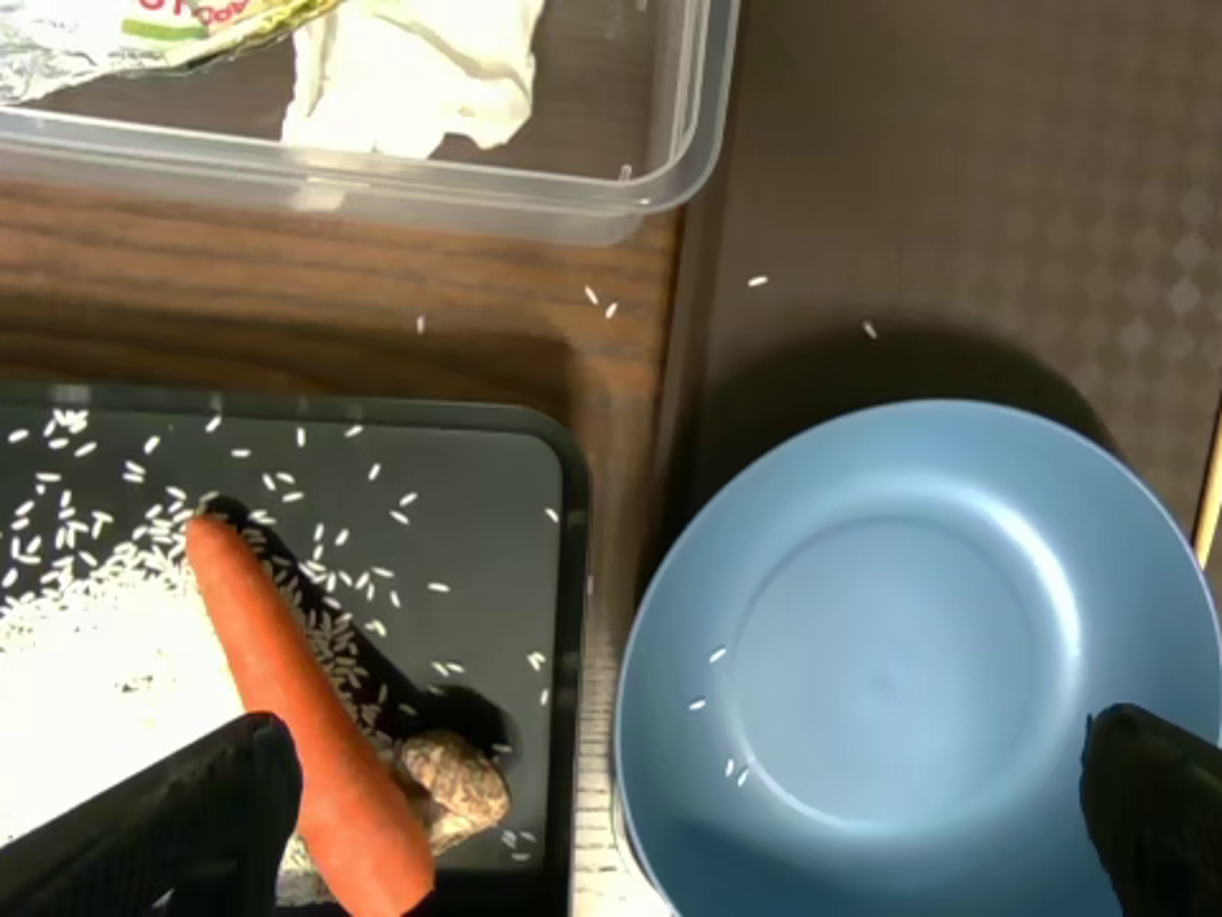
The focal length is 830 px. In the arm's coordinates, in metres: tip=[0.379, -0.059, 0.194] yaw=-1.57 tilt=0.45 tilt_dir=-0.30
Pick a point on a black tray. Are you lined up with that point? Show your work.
Black tray: at (507, 485)
Spot straight below the gripper: (606, 539)
Offset right in the picture ~ -0.034 m
Offset up in the picture ~ 0.019 m
Picture right, in the arm's axes = (cos(yaw), sin(yaw)) = (cos(-1.57), sin(-1.57)) = (0.001, -1.000)
Picture up, in the arm's axes = (-sin(yaw), cos(yaw)) = (1.000, 0.001)
Move = offset right * picture right + offset up * picture up = -0.034 * (0.001, -1.000) + 0.019 * (1.000, 0.001) = (0.019, 0.034) m
Goal = tip + move = (0.379, -0.059) + (0.019, 0.034) = (0.398, -0.025) m
Length of the move = sqrt(0.019**2 + 0.034**2) = 0.039 m
Lined up (within 0.02 m)? 0.039 >= 0.02, so no
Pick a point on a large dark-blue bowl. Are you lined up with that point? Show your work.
Large dark-blue bowl: at (915, 666)
Spot straight below the gripper: (606, 539)
Offset right in the picture ~ 0.115 m
Offset up in the picture ~ -0.047 m
Picture right, in the arm's axes = (cos(yaw), sin(yaw)) = (cos(-1.57), sin(-1.57)) = (0.001, -1.000)
Picture up, in the arm's axes = (-sin(yaw), cos(yaw)) = (1.000, 0.001)
Move = offset right * picture right + offset up * picture up = 0.115 * (0.001, -1.000) + (-0.047) * (1.000, 0.001) = (-0.047, -0.115) m
Goal = tip + move = (0.379, -0.059) + (-0.047, -0.115) = (0.332, -0.174) m
Length of the move = sqrt((-0.047)**2 + (-0.115)**2) = 0.124 m
Lined up (within 0.02 m)? 0.124 >= 0.02, so no
